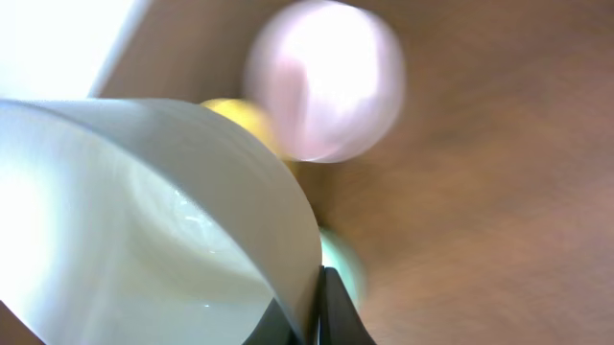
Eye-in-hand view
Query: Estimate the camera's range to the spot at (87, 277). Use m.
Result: 0.123 metres
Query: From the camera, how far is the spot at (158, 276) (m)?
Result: 0.130 metres
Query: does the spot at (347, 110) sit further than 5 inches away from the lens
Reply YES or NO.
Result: YES
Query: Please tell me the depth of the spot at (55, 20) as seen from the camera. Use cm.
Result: 44.3 centimetres
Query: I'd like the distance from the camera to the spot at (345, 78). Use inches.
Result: 10.7 inches
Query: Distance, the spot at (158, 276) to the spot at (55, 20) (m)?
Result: 0.504 metres
